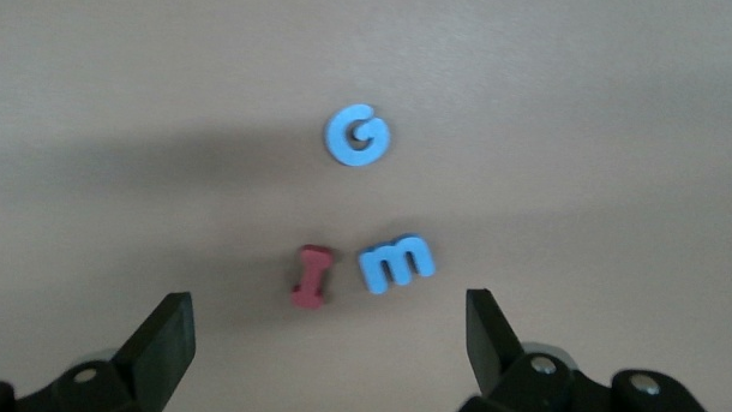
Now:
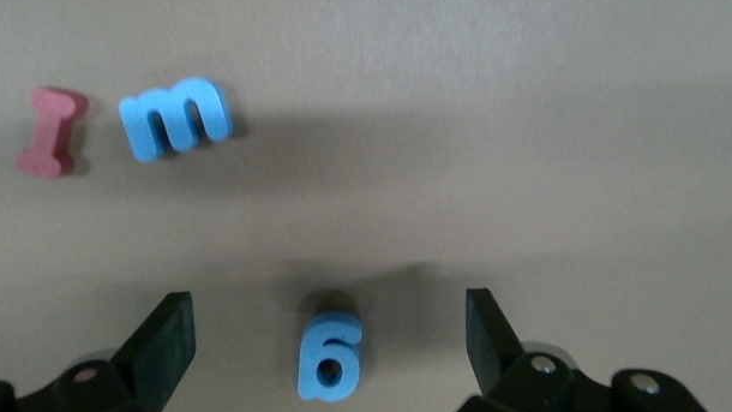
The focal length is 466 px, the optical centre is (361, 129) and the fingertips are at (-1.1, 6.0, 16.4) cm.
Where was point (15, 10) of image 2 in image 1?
[285, 195]
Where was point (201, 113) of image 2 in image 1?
[415, 259]
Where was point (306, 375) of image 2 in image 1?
out of view
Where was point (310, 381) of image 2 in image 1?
out of view
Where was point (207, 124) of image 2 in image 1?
[419, 266]
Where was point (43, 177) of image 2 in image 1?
[307, 307]
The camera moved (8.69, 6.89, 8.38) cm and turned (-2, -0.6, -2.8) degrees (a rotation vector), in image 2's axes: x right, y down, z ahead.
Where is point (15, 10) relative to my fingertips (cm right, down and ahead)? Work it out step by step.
Same point in image 1: (285, 195)
Lens distortion: small
Corrected for the turn = (285, 195) rotated by (2, 0.6, 2.8) degrees = (288, 175)
Parallax in x = 288 - 15 = 273 px
Pixels from centre = 288 - 361 = -73 px
Depth = (focal length × move right - pixels from centre × move ahead) / parallax = (466 × 8.69 - (-73) × 8.38) / 273 = (4049.54 - (-611.74)) / 273 = 4661.28 / 273 = 17.1 cm
Right of the camera ≈ -12.9 cm
Down from the camera ≈ -4.4 cm
From the fingertips = (right, down, depth) - fingertips = (-12.9, -4.4, 17.1) - (-1.1, 6.0, 16.4) = (-11.8, -10.4, 0.7) cm
Between the fingers? no
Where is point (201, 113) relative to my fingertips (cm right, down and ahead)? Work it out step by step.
Same point in image 1: (415, 259)
Lens distortion: small
Corrected for the turn = (415, 259) rotated by (2, 0.6, 2.8) degrees = (413, 244)
Parallax in x = 413 - 201 = 212 px
Pixels from centre = 413 - 361 = 52 px
Depth = (focal length × move right - pixels from centre × move ahead) / parallax = (466 × 8.69 - 52 × 8.38) / 212 = (4049.54 - 435.76) / 212 = 3613.78 / 212 = 17.0 cm
Right of the camera = (x - centre x) × depth / focal length = (201 - 361) × 17.0 / 466 = -5.8 cm
Down from the camera = (y - centre y) × depth / focal length = (113 - 129) × 17.0 / 466 = -0.6 cm
From the fingertips = (right, down, depth) - fingertips = (-5.8, -0.6, 17.0) - (-1.1, 6.0, 16.4) = (-4.7, -6.6, 0.6) cm
Between the fingers? no
